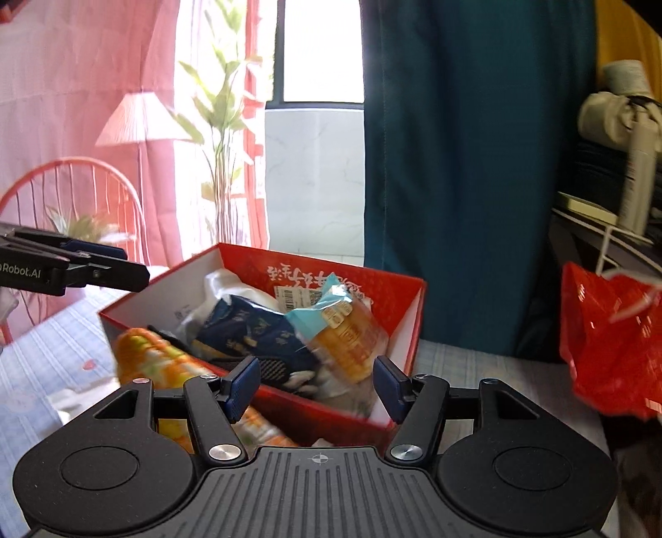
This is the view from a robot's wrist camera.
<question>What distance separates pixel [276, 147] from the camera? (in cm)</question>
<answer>187.5 cm</answer>
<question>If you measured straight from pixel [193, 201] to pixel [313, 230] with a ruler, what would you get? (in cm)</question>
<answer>137.0 cm</answer>
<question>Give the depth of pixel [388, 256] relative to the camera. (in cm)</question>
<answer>47.1 cm</answer>
